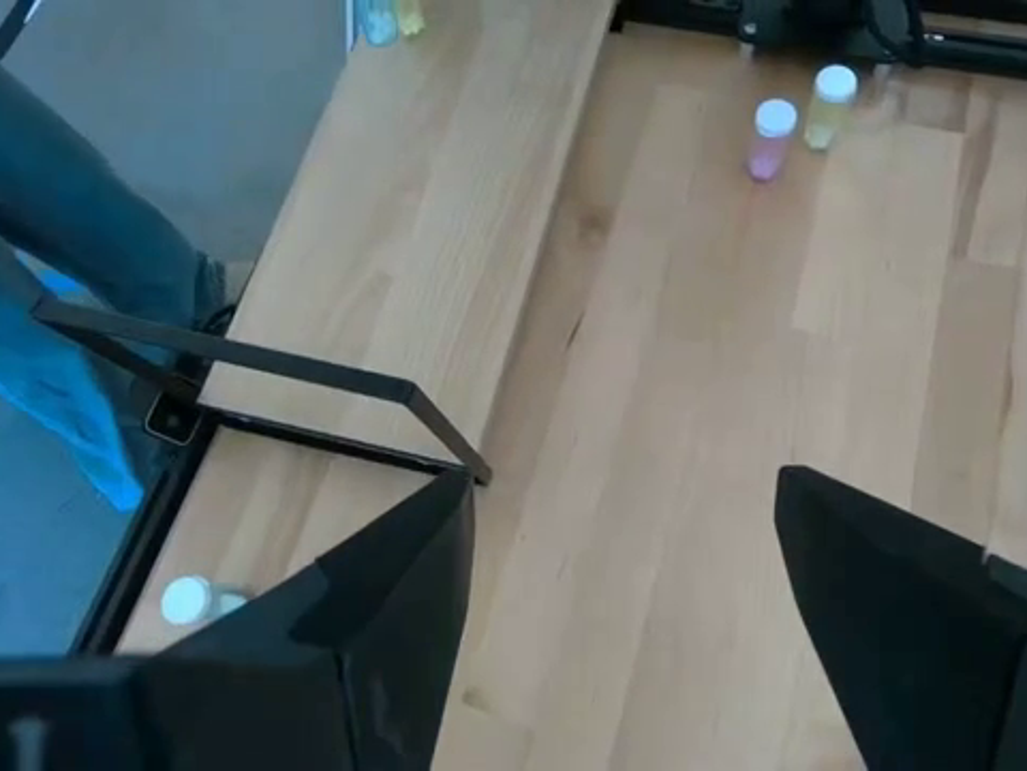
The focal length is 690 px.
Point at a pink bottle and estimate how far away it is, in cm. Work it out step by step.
Pixel: (777, 116)
Opposite edges: (767, 180), (779, 99)
Apparent size = √((779 − 767)² + (180 − 99)²) = 82 px
Actual size ≈ 6.1 cm
Depth = focal length × actual size ÷ apparent size = 690 × 6.1 ÷ 82 = 51.3 cm
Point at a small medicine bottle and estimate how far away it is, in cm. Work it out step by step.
Pixel: (835, 84)
Opposite edges: (821, 148), (840, 67)
Apparent size = √((840 − 821)² + (148 − 67)²) = 83 px
Actual size ≈ 6.2 cm
Depth = focal length × actual size ÷ apparent size = 690 × 6.2 ÷ 83 = 51.5 cm
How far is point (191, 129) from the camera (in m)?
1.743
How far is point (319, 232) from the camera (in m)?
0.498
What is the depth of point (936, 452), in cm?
44.2
